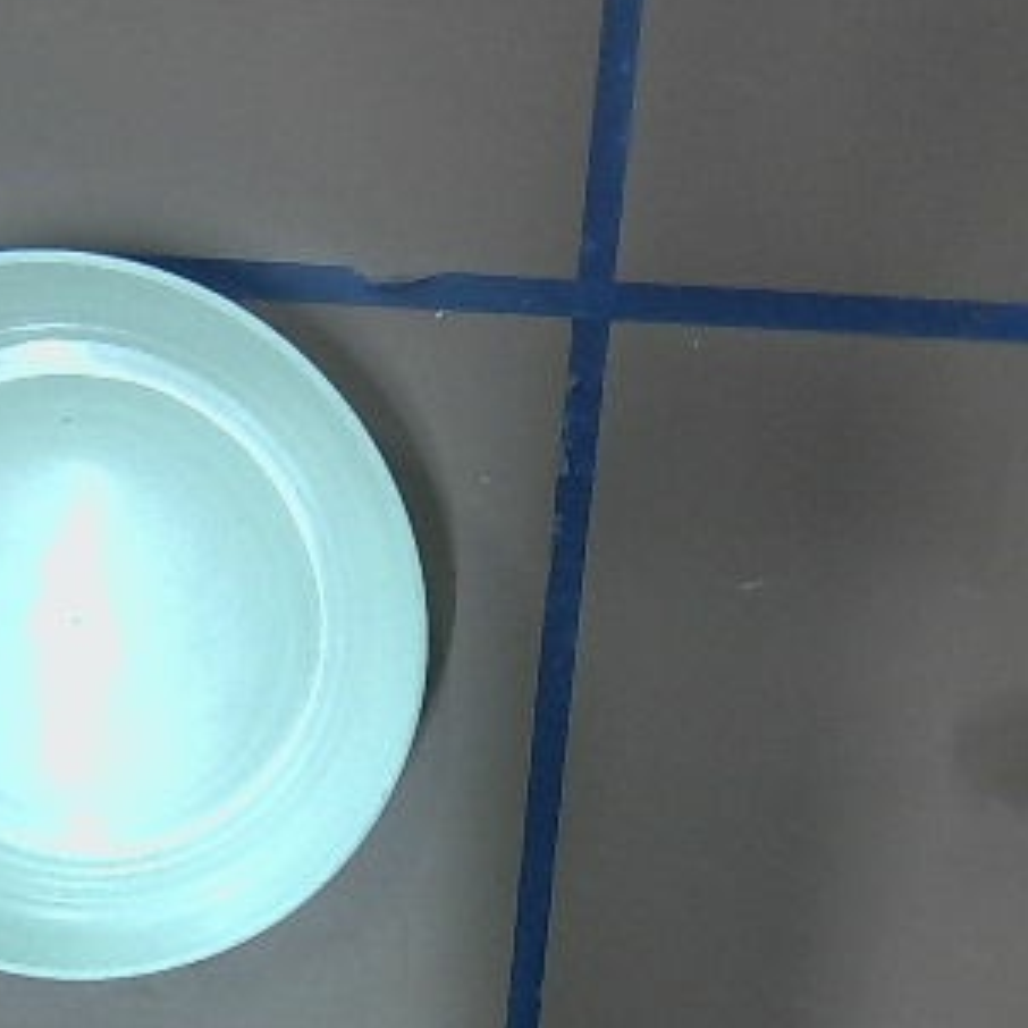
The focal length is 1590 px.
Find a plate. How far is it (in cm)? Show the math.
Position in the image: (59, 590)
Endpoints: (61, 253), (61, 975)
Span in pixels = 975 - 253 = 722 px
Real span ≈ 19.9 cm
Distance = focal length × real span / span in pixels = 1590 × 19.9 / 722 = 43.8 cm
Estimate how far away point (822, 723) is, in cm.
45.2
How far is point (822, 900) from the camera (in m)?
0.467
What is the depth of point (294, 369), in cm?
40.7
